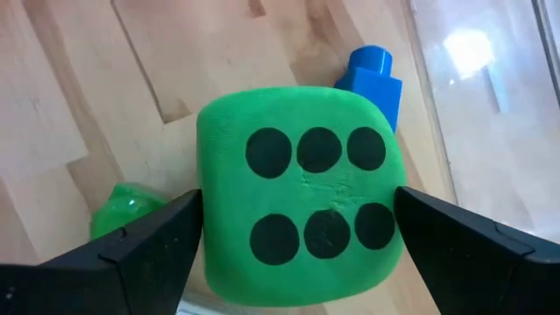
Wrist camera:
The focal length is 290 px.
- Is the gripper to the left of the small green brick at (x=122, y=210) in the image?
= no
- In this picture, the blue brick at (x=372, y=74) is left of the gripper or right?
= right
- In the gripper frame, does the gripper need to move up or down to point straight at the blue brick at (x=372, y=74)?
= up
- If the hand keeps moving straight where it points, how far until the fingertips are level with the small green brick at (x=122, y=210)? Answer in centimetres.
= 2.4
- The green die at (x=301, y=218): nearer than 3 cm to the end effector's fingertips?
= yes
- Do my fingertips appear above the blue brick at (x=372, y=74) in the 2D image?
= no
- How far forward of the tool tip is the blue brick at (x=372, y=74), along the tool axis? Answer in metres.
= 0.073
